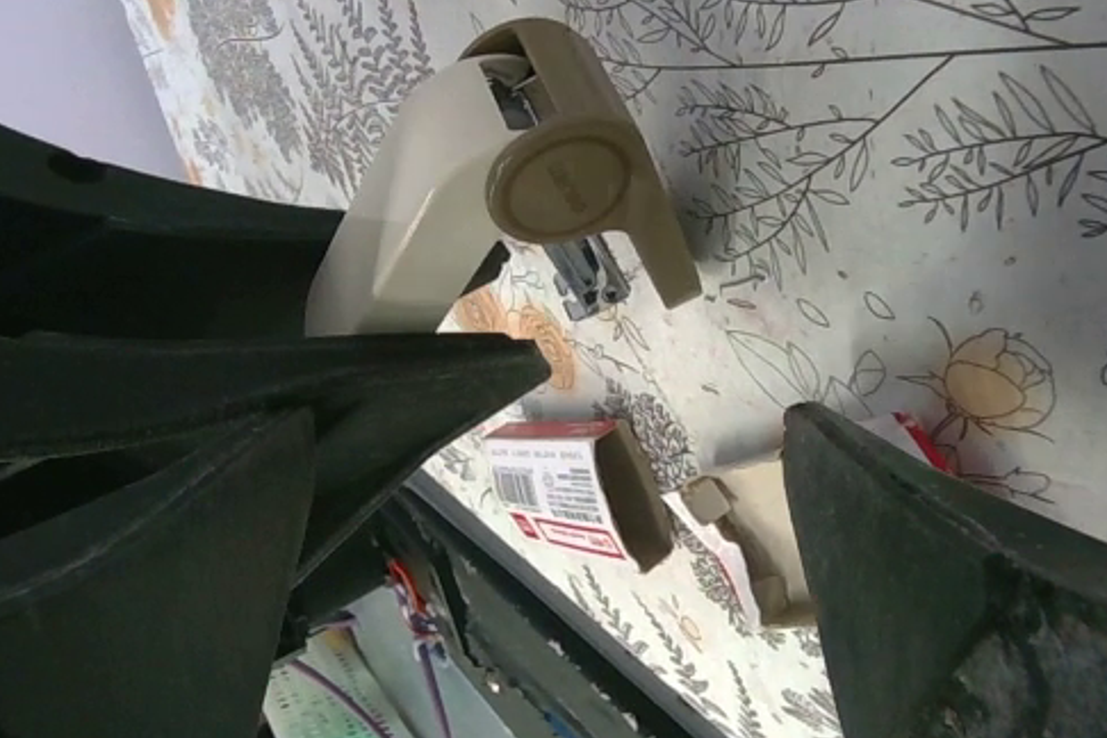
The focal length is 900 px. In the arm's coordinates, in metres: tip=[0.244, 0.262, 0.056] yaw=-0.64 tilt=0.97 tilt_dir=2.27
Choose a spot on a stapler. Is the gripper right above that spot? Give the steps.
Stapler: pixel (515, 144)
Where the gripper would land: (769, 312)
Offset right in the picture: about -0.013 m
Offset up in the picture: about 0.045 m
Picture right, in the arm's axes = (cos(yaw), sin(yaw)) = (cos(-0.64), sin(-0.64)) = (0.802, -0.597)
Picture up, in the arm's axes = (-sin(yaw), cos(yaw)) = (0.597, 0.802)
Move = offset right * picture right + offset up * picture up = -0.013 * (0.802, -0.597) + 0.045 * (0.597, 0.802) = (0.016, 0.044) m
Target = tip + move = (0.244, 0.262) + (0.016, 0.044) = (0.260, 0.306) m
Length of the move = sqrt(0.016^2 + 0.044^2) = 0.047 m
Lined up (within 0.02 m)? 0.047 >= 0.02, so no
